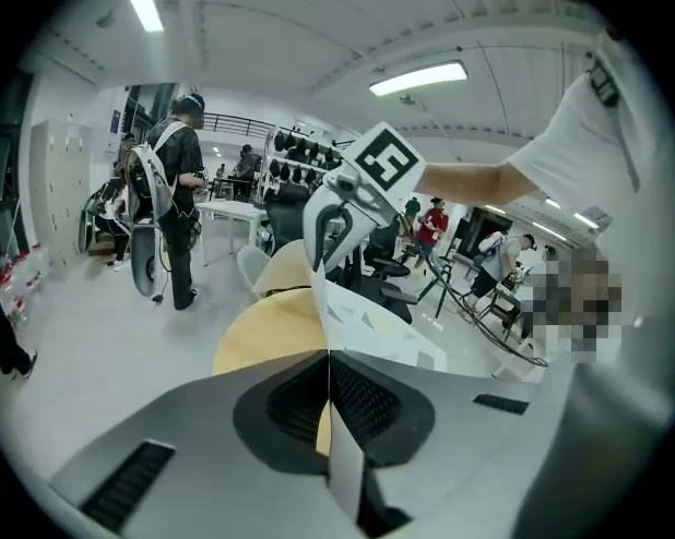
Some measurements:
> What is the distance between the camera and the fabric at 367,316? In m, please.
0.549 m
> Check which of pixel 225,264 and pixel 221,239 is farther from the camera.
Pixel 221,239
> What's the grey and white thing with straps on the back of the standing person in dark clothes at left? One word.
backpack
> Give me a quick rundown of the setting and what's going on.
Wide fisheye view of a bright, busy indoor workspace with white walls and a pale floor. Several people are standing around, some of them working with equipment. Someone in a white top is close by on the right, with an arm reaching in toward the middle.
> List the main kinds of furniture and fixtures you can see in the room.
chairs, tables, shelving, ceiling lights
